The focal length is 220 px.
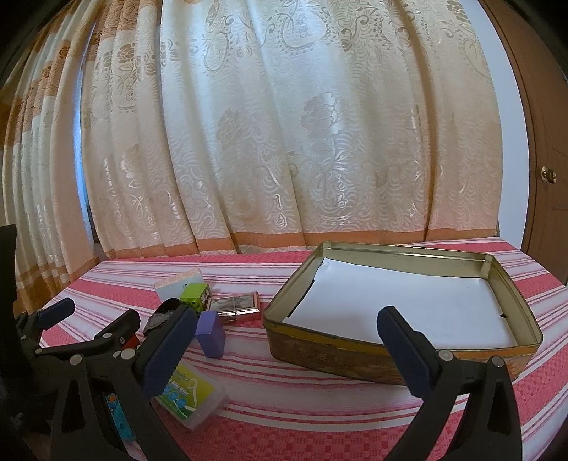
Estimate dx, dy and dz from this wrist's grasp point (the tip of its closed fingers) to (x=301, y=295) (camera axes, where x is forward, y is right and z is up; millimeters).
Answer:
(160, 20, -32)

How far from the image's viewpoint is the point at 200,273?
1.028 ft

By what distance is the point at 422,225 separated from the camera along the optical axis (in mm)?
403

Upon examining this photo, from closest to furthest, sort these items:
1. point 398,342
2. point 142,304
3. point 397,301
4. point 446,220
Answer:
point 398,342 → point 397,301 → point 142,304 → point 446,220

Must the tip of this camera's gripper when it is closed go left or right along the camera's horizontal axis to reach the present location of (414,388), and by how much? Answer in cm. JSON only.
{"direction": "right", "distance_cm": 4.9}

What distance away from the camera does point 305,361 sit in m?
0.18

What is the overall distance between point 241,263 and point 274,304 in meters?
0.23

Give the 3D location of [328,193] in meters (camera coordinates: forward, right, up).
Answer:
(0.405, 0.081, 0.097)

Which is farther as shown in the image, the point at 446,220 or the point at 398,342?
the point at 446,220

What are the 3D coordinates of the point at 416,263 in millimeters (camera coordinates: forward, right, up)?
(293, 201, -30)

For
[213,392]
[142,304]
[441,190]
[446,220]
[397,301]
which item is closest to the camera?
[213,392]

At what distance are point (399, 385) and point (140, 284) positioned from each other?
0.46m

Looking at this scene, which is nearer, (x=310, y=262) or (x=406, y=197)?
(x=310, y=262)

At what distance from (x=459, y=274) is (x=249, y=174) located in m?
0.42

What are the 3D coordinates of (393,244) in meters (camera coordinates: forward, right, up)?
(0.433, 0.232, 0.000)

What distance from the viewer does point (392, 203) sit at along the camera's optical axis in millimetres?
405

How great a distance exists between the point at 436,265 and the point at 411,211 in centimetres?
16.0

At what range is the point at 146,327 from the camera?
21.4cm

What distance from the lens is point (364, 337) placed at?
207 mm

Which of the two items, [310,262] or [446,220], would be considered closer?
[310,262]

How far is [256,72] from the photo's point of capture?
30.8 cm

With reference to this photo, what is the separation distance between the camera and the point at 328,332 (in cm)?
22.2

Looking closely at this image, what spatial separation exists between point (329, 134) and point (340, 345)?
34.3cm

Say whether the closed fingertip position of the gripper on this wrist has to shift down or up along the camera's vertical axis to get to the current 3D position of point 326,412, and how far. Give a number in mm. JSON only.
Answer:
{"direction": "down", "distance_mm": 101}

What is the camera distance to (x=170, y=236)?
0.47 meters

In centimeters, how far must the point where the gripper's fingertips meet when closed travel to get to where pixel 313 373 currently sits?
10.3

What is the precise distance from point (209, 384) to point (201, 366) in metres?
0.05
